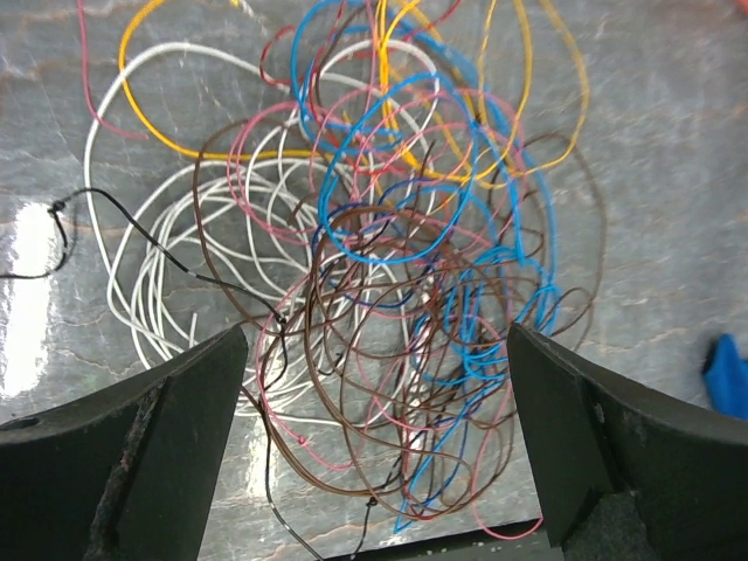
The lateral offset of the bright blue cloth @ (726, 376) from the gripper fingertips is 0.332 metres right.
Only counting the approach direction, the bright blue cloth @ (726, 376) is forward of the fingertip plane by 0.124 metres.
